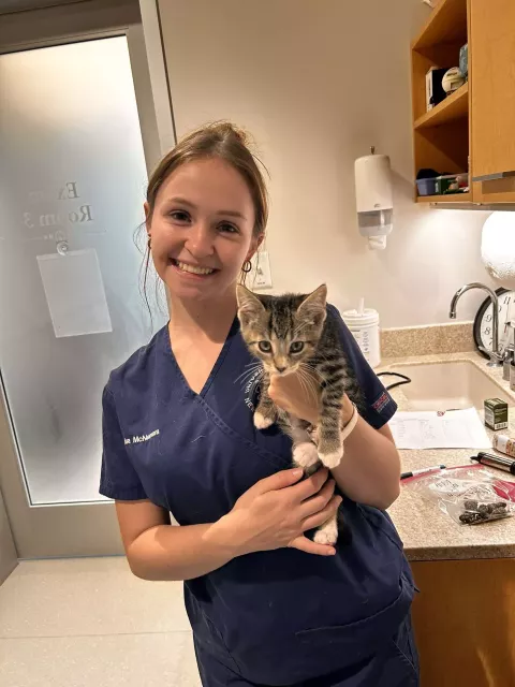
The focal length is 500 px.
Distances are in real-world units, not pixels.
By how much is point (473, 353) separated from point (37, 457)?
227 centimetres

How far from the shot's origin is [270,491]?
83 cm

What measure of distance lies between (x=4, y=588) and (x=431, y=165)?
2.88 meters

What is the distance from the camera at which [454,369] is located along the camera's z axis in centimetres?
222

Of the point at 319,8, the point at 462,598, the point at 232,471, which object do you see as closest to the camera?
the point at 232,471

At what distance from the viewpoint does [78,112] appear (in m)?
2.29

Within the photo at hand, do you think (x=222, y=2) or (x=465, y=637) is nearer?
(x=465, y=637)

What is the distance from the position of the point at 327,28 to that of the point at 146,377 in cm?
175

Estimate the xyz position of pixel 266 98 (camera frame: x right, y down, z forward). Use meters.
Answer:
(0.04, -1.02, 2.09)

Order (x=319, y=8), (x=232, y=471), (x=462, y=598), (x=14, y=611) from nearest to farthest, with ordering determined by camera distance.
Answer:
(x=232, y=471), (x=462, y=598), (x=319, y=8), (x=14, y=611)

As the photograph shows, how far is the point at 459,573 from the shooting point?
1100 millimetres

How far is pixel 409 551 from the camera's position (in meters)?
1.08

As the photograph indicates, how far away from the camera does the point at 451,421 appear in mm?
1723

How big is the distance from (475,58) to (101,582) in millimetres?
2662

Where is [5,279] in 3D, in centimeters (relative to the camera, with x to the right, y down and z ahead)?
(-124, -31, 247)

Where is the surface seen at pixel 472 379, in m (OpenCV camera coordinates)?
(0.93, 0.16, 2.17)

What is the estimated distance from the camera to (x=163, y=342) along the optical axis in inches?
39.8

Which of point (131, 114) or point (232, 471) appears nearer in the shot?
point (232, 471)

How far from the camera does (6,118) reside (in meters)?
2.31

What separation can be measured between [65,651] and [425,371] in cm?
198

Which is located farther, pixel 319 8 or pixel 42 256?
pixel 42 256

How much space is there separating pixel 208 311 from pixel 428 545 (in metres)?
0.69

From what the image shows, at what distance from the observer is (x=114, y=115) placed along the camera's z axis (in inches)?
90.1
